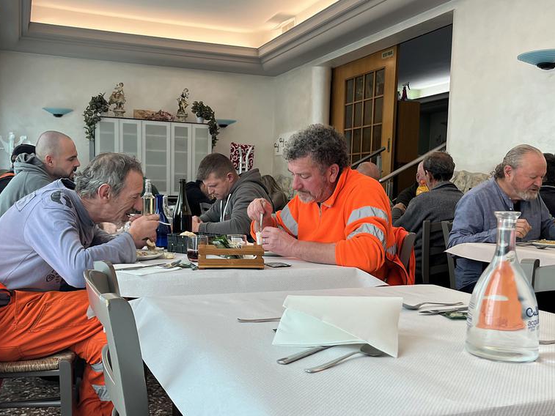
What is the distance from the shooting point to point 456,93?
5695mm

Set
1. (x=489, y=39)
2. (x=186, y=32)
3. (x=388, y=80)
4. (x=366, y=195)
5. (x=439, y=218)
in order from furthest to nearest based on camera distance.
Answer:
(x=186, y=32) → (x=388, y=80) → (x=489, y=39) → (x=439, y=218) → (x=366, y=195)

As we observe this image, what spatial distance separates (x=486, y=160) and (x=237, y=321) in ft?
15.5

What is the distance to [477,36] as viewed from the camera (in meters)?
5.43

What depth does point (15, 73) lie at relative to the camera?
8341 mm

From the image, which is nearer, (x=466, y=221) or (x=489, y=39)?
(x=466, y=221)

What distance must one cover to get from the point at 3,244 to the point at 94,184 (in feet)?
1.30

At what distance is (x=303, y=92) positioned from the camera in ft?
29.2

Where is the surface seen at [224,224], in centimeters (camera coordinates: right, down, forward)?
(-34, 11, 346)

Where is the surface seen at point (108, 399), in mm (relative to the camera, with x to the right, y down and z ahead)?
(-561, 637, 1795)

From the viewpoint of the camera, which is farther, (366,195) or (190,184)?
(190,184)

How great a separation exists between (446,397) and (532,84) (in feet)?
15.7

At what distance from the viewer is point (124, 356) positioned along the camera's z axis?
2.62 ft

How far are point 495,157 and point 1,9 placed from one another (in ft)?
18.0

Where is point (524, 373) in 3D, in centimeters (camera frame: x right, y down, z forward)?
(37, 25, 81)

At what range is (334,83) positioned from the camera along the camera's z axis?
8521 millimetres

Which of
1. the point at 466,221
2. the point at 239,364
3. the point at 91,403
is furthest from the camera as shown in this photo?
the point at 466,221

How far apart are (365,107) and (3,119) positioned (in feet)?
18.2

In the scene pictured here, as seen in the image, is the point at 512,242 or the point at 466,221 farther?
the point at 466,221

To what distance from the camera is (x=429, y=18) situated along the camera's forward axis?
19.7 feet

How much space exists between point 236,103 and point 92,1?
299 cm

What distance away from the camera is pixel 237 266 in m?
1.90

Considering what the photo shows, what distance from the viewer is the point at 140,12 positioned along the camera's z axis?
810cm
